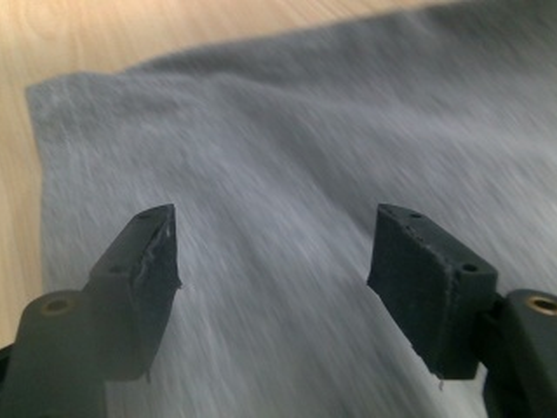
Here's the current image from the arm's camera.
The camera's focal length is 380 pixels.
So how far away from us is point <199, 213> in this picture?
[a] 25.4 cm
[b] 14.7 cm
Answer: b
Camera-to-point <232, 115> range?
[a] 38.6 cm
[b] 8.0 cm
[c] 17.6 cm
[d] 3.7 cm
Answer: c
Of point <39, 256> and point <345, 126>, is the latter farther from the camera?
[a] No
[b] Yes
Answer: b
Please verify whether the lens is less than 48 cm from point <455, 51>.
[a] Yes
[b] No
Answer: a
What is the direct line distance between point <345, 126> and point <465, 86>?
[a] 12.2 cm
[b] 23.1 cm
[c] 6.5 cm
[d] 43.6 cm
Answer: c
Please tell me the depth of point <465, 86> as seen from the camera.
[a] 18.9 cm
[b] 12.6 cm
Answer: a
What's the distance between point <39, 256> and point <199, 213>?
[a] 6.3 cm
[b] 10.7 cm
[c] 3.7 cm
Answer: a
Is point <470, 98> less than 30 cm away from where the picture was taken?
[a] Yes
[b] No
Answer: a
